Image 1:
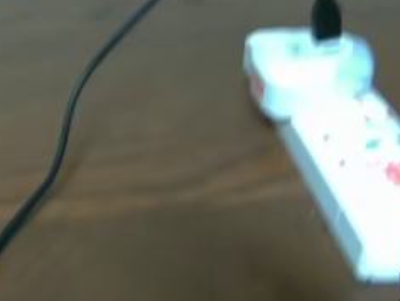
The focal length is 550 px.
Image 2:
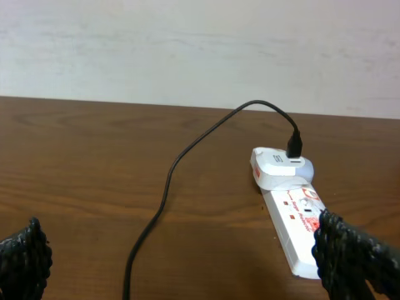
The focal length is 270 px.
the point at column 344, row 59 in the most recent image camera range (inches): 22.8
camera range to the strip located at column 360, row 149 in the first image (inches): 12.5
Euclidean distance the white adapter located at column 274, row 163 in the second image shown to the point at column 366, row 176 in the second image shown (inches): 7.5
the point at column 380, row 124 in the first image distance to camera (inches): 13.3
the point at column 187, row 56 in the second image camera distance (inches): 21.9
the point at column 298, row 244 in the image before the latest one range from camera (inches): 11.9
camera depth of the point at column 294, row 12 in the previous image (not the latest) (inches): 19.9
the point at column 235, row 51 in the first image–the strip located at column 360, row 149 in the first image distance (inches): 6.6
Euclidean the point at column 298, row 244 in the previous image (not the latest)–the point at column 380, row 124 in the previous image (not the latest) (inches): 3.6
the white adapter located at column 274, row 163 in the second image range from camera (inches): 13.7
